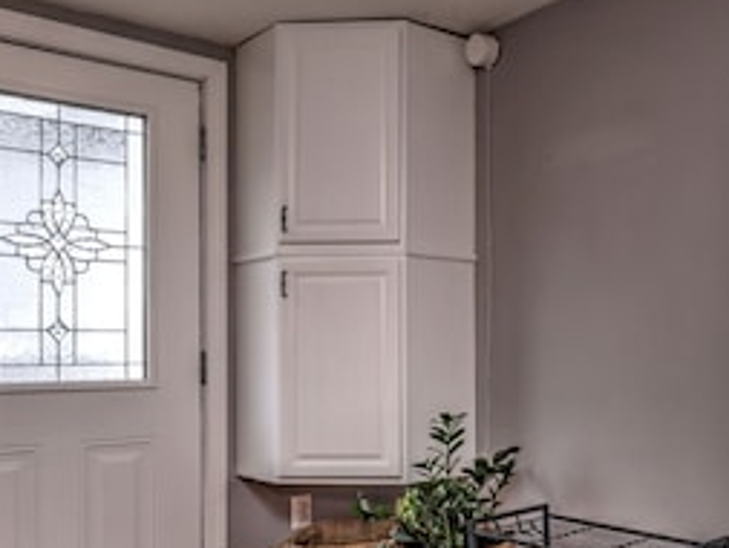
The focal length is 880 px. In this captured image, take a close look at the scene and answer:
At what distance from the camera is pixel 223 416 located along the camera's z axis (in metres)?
3.14

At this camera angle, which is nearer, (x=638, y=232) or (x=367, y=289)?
(x=638, y=232)

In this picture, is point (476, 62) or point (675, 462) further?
point (476, 62)

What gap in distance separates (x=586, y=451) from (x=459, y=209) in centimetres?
96

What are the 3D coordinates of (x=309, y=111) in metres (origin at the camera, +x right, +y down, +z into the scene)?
(-0.15, -0.52, 2.99)

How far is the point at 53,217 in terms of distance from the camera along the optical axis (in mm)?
2949

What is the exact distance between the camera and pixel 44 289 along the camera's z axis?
9.60ft

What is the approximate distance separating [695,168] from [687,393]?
1.98 ft

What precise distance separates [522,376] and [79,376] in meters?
1.41

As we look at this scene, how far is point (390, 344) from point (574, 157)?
0.85m

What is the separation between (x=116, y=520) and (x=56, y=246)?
890 mm

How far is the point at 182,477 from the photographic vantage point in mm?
3074

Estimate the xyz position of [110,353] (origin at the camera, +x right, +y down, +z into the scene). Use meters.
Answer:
(-0.79, 0.27, 3.00)

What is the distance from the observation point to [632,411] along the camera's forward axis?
2392 mm

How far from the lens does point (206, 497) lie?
122 inches

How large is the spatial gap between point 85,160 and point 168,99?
13.9 inches

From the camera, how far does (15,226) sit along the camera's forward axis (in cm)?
290

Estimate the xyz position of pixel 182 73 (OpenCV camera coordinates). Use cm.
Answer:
(-58, -67, 320)

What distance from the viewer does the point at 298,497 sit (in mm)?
3173

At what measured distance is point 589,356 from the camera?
256 cm
